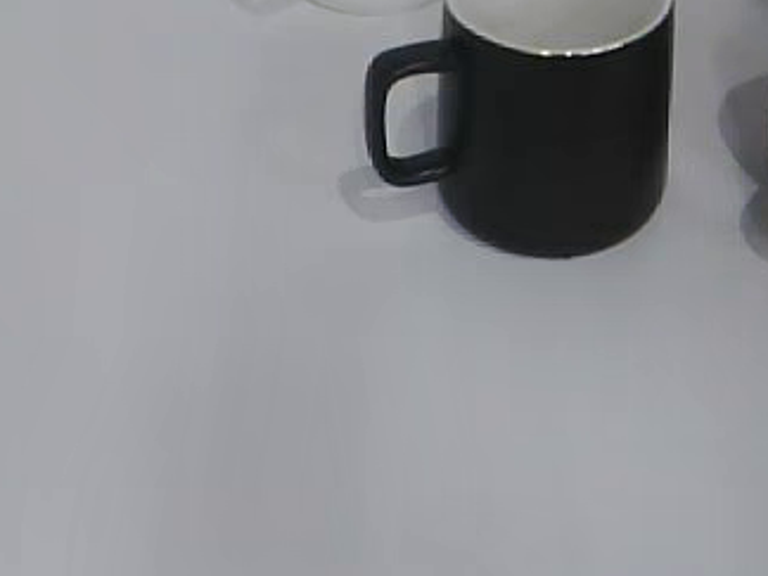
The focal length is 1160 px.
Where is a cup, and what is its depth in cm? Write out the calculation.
Position in the image: (553, 58)
Edges: (366, 94), (669, 94)
Span in the image = 669 − 366 = 303 px
Actual span ≈ 10.7 cm
Distance from the camera = focal length × actual span / span in the image = 1160 × 10.7 / 303 = 41.0 cm
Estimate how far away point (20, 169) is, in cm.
47.9
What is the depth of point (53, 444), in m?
0.378
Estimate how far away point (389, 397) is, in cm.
39.1
